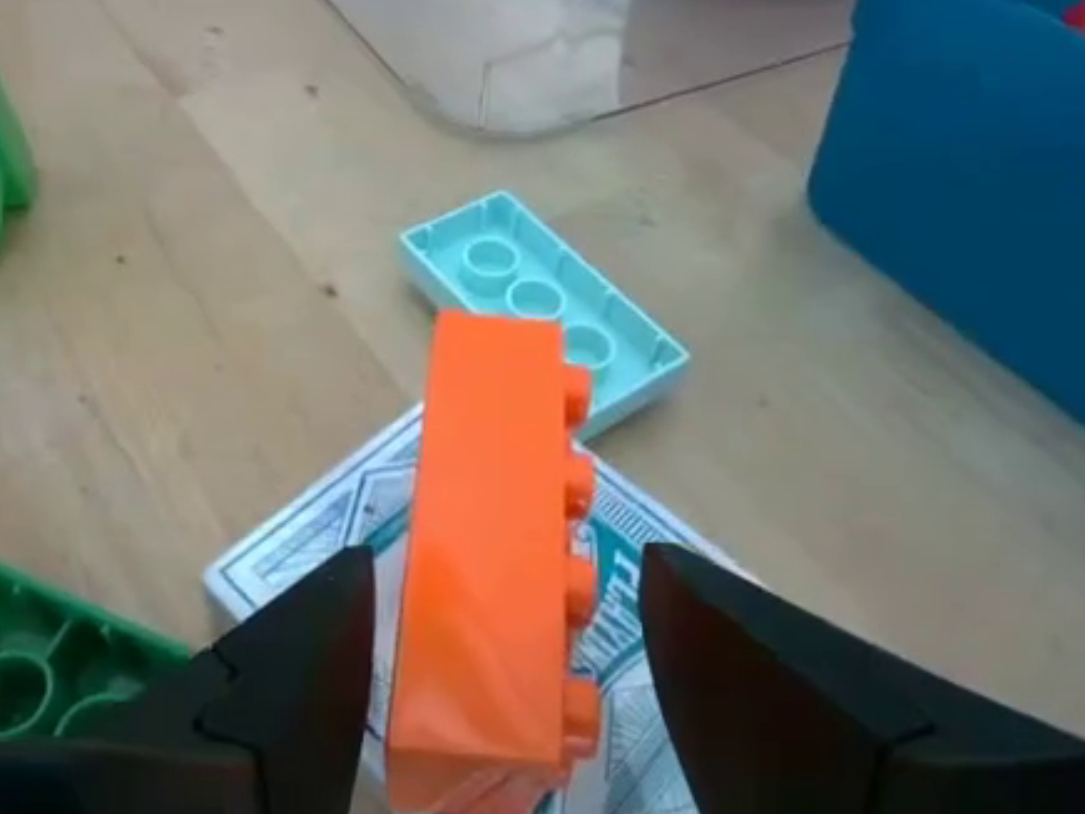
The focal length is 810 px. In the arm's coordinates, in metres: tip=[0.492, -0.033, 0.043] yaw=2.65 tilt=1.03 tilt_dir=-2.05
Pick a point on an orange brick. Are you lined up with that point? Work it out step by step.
Orange brick: pixel (486, 571)
Where the gripper would land if lowered straight down: (505, 574)
Offset right in the image ≈ -0.003 m
Offset up in the image ≈ -0.006 m
Image right, in the arm's axes = (cos(yaw), sin(yaw)) = (cos(2.65), sin(2.65)) = (-0.882, 0.472)
Image up, in the arm's axes = (-sin(yaw), cos(yaw)) = (-0.472, -0.882)
Move = offset right × image right + offset up × image up = -0.003 × (-0.882, 0.472) + (-0.006) × (-0.472, -0.882) = (0.005, 0.004) m
New position = tip + move = (0.492, -0.033) + (0.005, 0.004) = (0.497, -0.029) m
Distance to move = √(0.005² + 0.004²) = 0.006 m
Lined up (within 0.02 m)? 0.006 < 0.02, so yes
